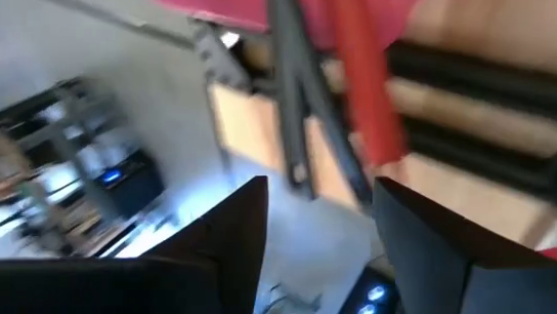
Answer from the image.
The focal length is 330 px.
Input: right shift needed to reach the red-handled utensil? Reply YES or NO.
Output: YES.
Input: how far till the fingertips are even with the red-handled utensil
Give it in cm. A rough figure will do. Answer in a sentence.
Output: Moving straight along its axis, the tool tip reaches the level of the red-handled utensil after 5 cm.
